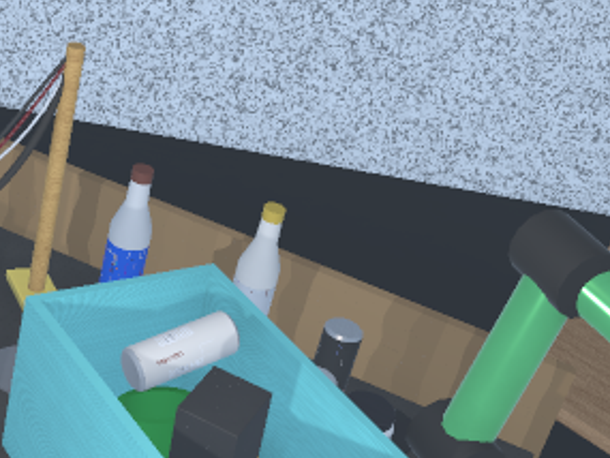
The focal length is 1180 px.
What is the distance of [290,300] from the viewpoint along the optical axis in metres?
1.754

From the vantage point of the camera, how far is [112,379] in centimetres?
145.2

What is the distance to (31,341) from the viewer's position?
1.311 meters

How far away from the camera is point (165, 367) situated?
131.9 cm

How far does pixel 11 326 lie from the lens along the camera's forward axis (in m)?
1.616

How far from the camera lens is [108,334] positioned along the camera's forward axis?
4.606 feet
